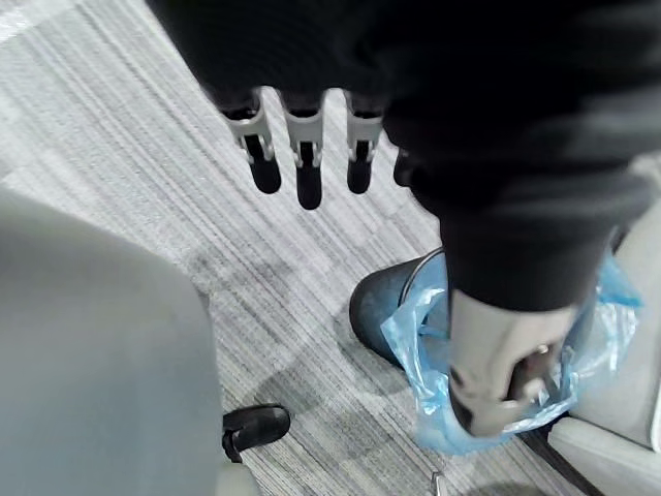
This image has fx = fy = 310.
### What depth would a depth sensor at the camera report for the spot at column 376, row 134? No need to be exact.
0.14 m

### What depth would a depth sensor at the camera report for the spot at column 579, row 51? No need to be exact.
0.04 m

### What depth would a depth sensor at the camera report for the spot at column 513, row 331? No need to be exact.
0.06 m

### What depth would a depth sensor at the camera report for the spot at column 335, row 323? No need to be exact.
0.61 m

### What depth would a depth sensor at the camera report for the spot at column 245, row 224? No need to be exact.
0.57 m

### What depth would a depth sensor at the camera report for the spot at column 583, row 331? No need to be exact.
0.39 m

